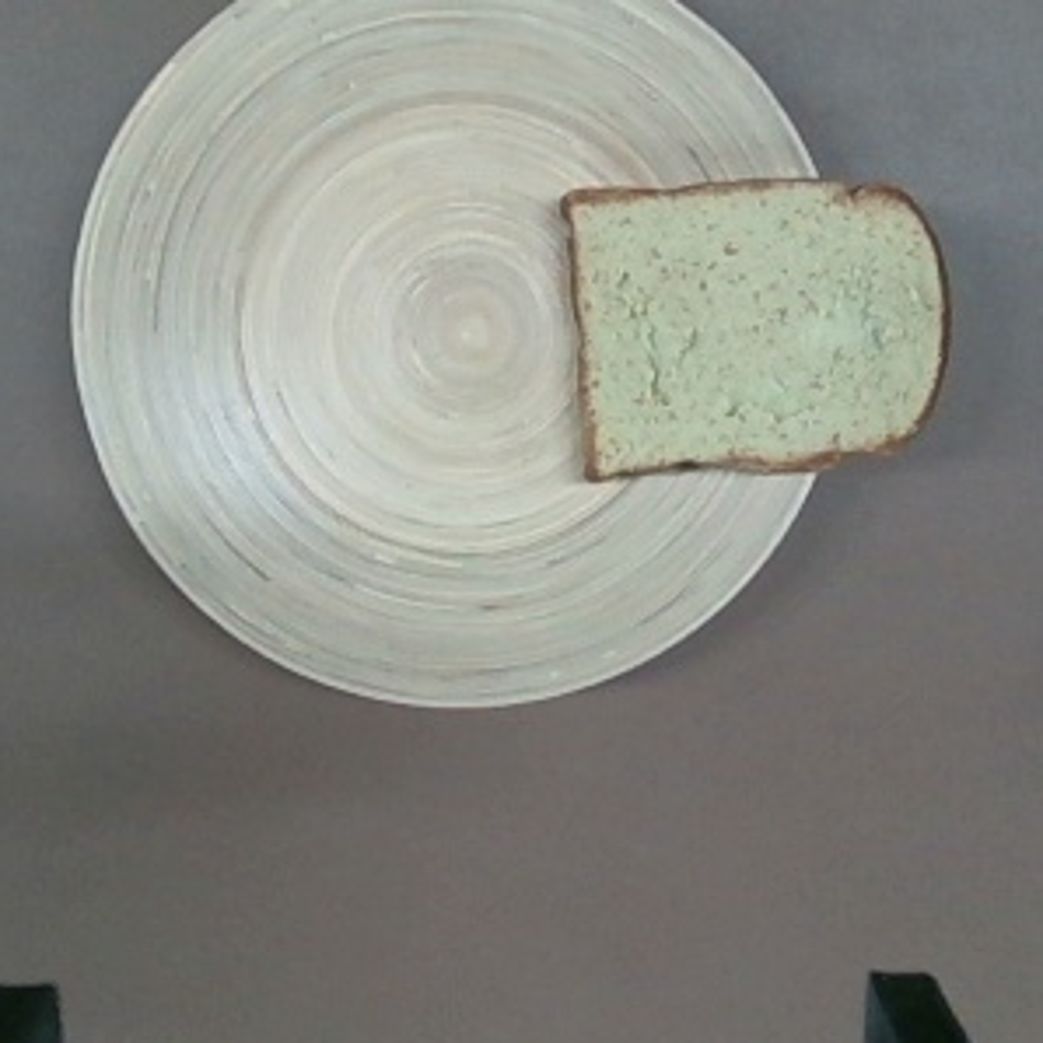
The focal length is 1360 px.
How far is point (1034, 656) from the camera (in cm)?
58.6
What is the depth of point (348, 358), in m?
0.560
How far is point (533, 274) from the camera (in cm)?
55.6
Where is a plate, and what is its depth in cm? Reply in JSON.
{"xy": [323, 334], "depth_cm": 55.8}
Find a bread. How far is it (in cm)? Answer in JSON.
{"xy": [768, 316], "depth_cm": 51.5}
